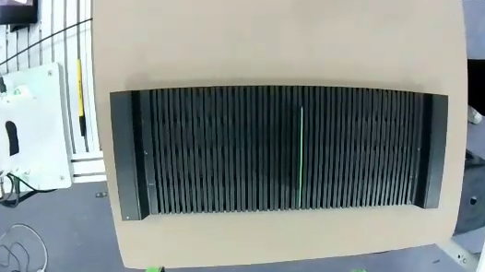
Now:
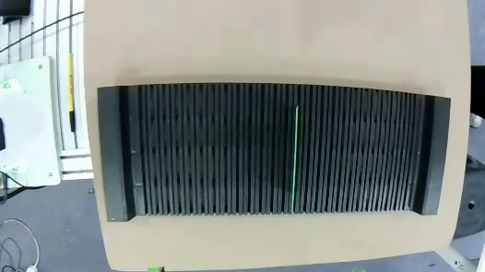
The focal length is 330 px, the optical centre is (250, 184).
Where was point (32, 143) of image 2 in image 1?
[43, 147]
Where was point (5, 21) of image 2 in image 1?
[12, 29]
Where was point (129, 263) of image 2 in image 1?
[142, 261]
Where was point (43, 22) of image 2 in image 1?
[51, 30]
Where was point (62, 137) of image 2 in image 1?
[72, 141]
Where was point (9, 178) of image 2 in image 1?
[21, 182]
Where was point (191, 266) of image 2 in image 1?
[202, 263]
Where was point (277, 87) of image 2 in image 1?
[282, 89]
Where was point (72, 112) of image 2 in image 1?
[82, 116]
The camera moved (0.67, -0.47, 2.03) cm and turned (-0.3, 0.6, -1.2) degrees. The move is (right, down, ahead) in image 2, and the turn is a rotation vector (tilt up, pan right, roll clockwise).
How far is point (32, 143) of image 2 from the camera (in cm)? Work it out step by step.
Same point in image 1: (43, 147)
Lens distortion: too large to triangulate
Depth by eye: about 52.6 cm
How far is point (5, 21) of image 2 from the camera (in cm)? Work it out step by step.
Same point in image 1: (12, 29)
Lens distortion: too large to triangulate
Depth by eye: about 46.8 cm
